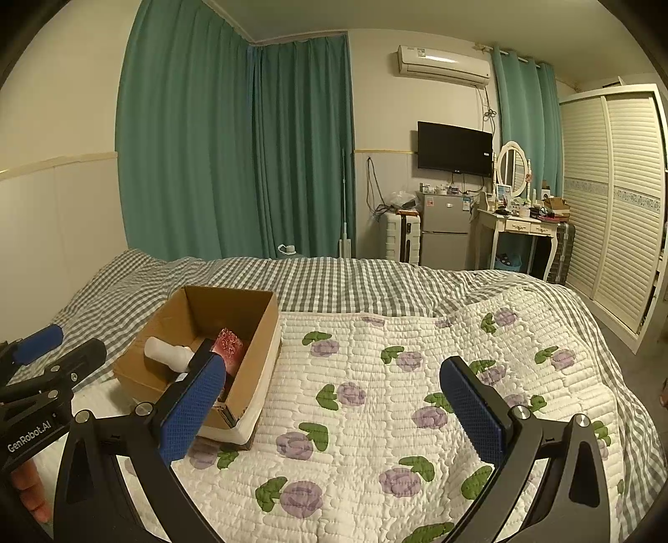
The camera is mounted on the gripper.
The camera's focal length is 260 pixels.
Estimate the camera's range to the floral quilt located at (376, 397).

0.346 m

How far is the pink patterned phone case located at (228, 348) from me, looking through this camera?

0.366 m

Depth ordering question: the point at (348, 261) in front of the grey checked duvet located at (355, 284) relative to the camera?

No

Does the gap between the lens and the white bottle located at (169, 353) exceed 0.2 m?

Yes

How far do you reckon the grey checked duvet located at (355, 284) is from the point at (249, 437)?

0.391 m

